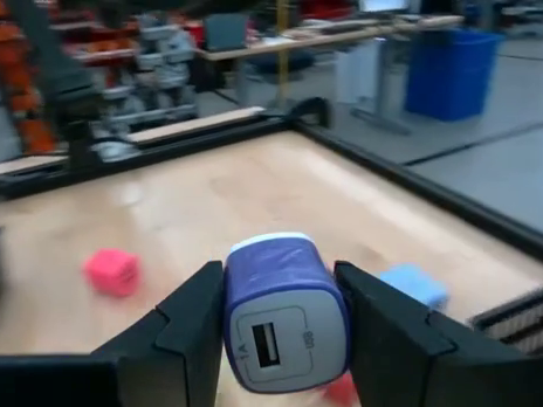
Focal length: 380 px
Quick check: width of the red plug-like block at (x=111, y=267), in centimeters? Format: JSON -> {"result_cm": 5.1}
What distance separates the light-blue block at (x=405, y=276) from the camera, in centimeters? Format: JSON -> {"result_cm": 30.7}
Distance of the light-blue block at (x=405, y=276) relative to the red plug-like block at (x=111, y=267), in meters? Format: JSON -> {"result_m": 0.258}
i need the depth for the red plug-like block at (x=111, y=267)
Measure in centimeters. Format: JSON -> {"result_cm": 35.0}
